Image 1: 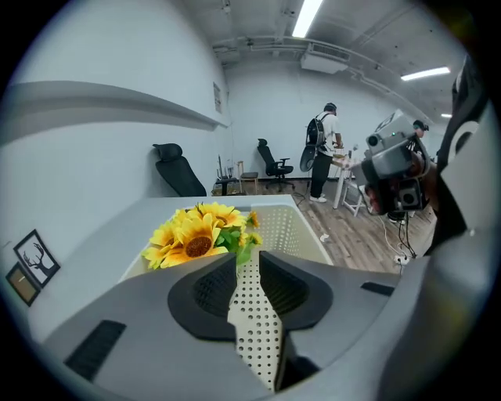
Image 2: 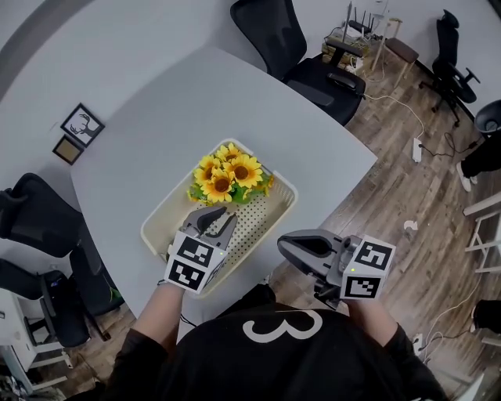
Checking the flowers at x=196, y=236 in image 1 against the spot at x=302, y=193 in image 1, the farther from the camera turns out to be the spot at x=302, y=193 in image 1.
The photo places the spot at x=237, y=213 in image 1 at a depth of 0.20 metres.
